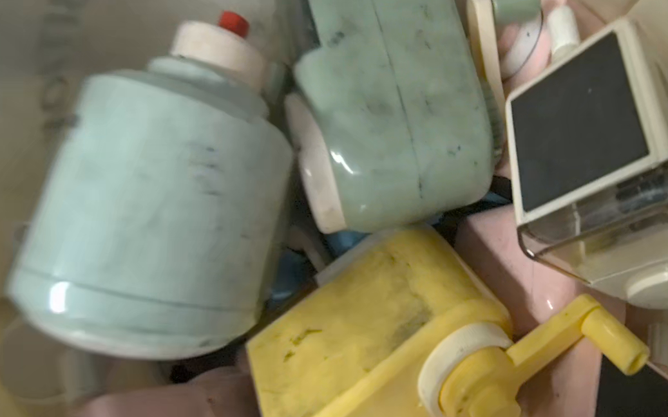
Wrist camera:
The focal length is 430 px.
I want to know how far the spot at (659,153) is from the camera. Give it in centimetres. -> 9.6 centimetres.
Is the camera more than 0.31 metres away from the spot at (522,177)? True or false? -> False.
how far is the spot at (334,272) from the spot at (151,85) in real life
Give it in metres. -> 0.075 metres.
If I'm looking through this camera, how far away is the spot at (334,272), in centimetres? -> 15.8 centimetres.
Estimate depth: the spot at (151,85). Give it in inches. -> 4.9 inches.
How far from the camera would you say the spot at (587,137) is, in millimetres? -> 113 millimetres.
